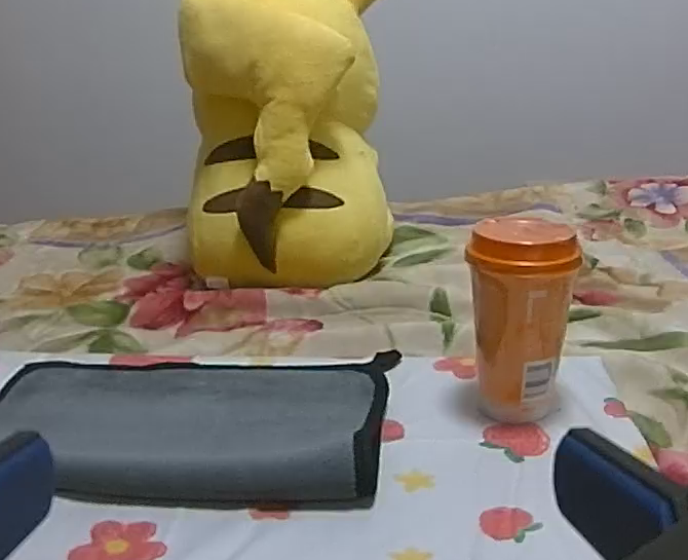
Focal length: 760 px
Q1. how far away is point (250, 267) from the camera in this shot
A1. 81.5 cm

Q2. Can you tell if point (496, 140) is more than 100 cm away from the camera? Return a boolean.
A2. true

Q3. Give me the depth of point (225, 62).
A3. 76.2 cm

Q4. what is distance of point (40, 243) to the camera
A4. 104.7 cm

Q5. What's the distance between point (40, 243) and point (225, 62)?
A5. 46.2 cm

